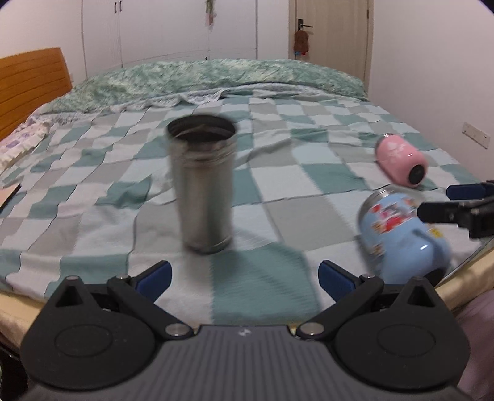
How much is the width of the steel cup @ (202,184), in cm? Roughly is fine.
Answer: 6cm
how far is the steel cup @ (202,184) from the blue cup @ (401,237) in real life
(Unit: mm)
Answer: 194mm
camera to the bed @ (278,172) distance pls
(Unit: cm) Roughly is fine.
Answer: 42cm
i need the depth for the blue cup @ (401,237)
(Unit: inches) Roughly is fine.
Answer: 7in
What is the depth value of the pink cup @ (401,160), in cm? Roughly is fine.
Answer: 36cm
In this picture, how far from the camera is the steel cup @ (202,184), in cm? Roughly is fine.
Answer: 20cm
